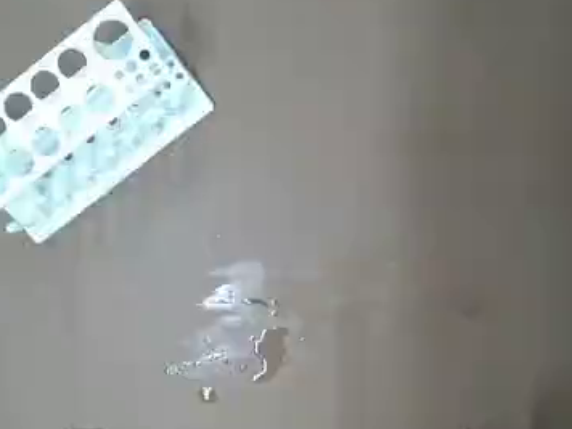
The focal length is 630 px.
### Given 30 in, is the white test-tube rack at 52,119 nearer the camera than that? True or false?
true

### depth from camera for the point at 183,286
24.5 in

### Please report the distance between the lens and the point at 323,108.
23.0 in

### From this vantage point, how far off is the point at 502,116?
22.6 in

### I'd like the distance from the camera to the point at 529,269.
23.4 in

